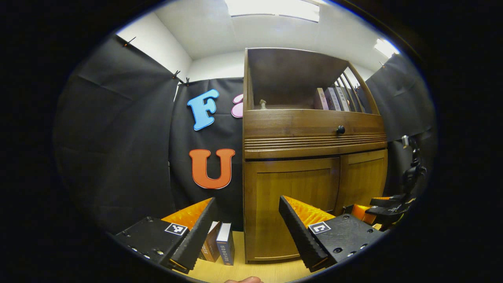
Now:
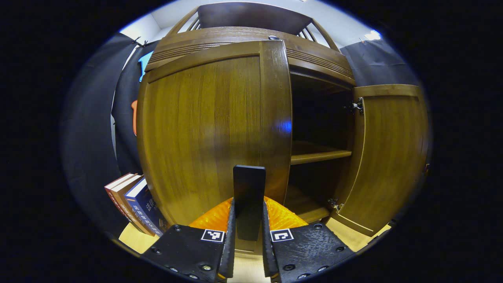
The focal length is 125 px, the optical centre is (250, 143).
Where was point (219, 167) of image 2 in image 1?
hidden
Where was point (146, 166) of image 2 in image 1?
[250, 225]
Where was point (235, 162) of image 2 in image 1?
hidden
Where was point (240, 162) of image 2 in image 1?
hidden
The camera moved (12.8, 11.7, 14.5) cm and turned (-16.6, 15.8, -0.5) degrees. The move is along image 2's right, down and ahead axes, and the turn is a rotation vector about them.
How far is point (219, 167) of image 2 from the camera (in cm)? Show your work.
In image 1: hidden, so can't triangulate
Estimated depth ≈ 16.3 cm
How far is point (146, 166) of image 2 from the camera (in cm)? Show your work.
In image 1: (250, 225)
Lens distortion: too large to triangulate
Estimated depth ≈ 19.4 cm
